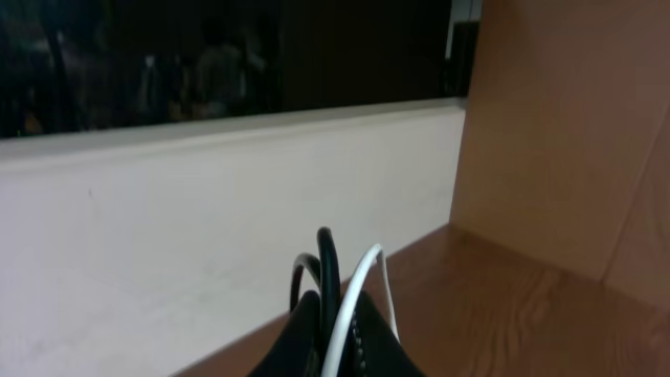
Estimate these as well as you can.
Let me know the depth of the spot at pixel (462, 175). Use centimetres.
Approx. 100.7 centimetres.
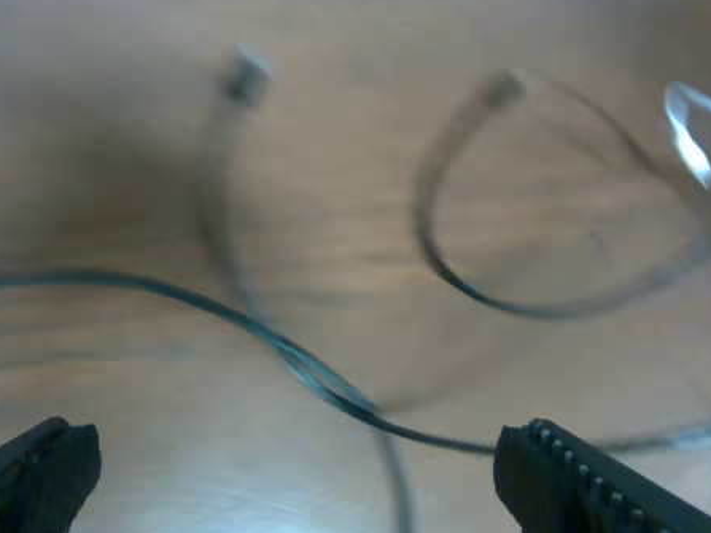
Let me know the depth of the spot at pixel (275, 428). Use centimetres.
Approx. 24.4 centimetres.
